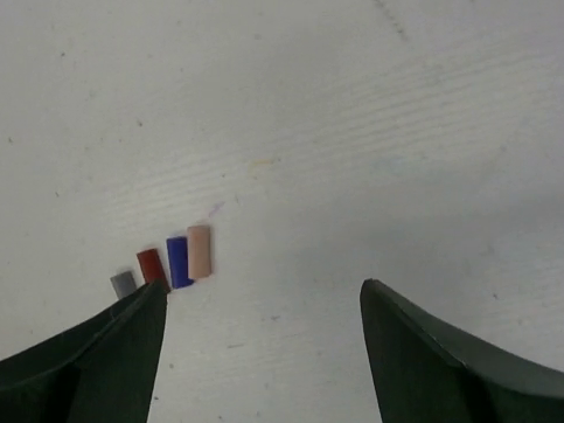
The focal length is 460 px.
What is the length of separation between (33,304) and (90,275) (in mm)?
57

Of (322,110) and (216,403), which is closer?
(322,110)

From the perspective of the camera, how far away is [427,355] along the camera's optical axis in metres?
0.09

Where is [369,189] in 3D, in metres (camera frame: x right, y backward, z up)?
(0.046, -0.243, 0.011)

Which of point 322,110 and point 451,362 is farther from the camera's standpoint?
point 322,110

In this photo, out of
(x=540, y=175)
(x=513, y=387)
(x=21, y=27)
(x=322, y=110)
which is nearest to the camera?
(x=513, y=387)

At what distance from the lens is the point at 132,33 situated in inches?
10.84

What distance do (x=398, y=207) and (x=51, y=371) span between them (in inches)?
7.66

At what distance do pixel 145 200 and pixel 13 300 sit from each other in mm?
136

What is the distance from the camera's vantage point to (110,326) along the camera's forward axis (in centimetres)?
10.0

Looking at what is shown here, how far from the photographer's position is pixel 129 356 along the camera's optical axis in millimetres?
106

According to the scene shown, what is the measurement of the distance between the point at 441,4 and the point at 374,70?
0.144 ft

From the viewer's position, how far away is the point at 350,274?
0.25m

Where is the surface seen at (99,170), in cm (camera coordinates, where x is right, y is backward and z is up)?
(-11.7, -29.0, 2.7)

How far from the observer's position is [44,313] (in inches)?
12.39

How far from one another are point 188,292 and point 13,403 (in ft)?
0.72

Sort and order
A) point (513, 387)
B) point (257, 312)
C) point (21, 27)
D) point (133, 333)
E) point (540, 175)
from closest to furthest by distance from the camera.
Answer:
point (513, 387) < point (133, 333) < point (540, 175) < point (257, 312) < point (21, 27)

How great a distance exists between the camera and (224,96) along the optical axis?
0.26m

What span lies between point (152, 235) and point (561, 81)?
0.763 ft

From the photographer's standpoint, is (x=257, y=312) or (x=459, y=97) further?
(x=257, y=312)

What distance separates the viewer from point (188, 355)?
11.17 inches

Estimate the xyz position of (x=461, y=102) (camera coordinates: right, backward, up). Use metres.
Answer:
(0.088, -0.226, 0.053)

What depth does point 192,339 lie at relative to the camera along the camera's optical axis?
0.924 ft
